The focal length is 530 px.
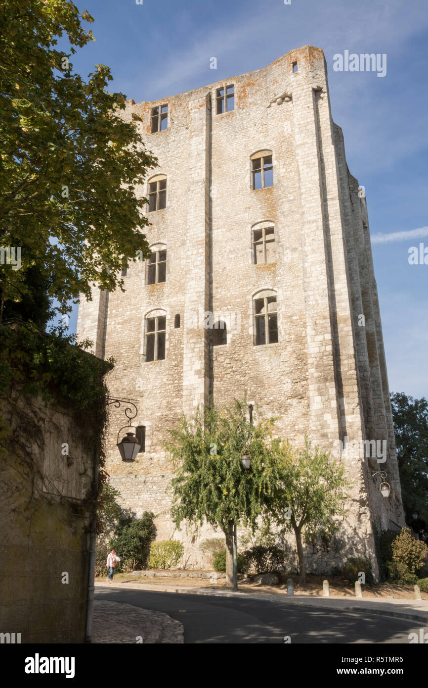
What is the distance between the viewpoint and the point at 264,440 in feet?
63.8

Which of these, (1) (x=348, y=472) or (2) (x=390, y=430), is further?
(2) (x=390, y=430)

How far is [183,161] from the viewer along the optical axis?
28.3m

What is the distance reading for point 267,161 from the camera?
26438 mm

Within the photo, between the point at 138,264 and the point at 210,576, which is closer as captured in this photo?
the point at 210,576

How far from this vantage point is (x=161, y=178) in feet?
94.5

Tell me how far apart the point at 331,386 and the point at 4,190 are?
51.3 feet

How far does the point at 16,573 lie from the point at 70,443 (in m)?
1.93

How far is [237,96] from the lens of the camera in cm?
2825

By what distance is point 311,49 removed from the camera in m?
26.3

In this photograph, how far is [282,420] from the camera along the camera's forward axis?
21.7 metres

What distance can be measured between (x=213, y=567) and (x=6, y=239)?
1573 cm

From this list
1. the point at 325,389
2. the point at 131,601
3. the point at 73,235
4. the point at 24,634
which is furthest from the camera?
the point at 325,389

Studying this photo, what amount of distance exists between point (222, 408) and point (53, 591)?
53.2ft

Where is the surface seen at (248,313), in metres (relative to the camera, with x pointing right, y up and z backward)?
(1.58, 1.38, -23.94)

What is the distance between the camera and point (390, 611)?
1174 centimetres

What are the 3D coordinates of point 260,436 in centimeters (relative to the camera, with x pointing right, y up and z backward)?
(156, -314, -1789)

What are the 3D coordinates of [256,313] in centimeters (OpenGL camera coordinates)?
(195, 138, -2406)

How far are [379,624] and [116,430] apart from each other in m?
17.2

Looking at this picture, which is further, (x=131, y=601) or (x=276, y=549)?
(x=276, y=549)

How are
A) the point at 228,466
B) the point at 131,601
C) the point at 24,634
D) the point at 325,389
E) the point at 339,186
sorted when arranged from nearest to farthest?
the point at 24,634 < the point at 131,601 < the point at 228,466 < the point at 325,389 < the point at 339,186

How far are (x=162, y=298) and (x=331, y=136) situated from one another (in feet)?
36.4

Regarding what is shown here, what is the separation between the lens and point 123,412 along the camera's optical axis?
82.0ft
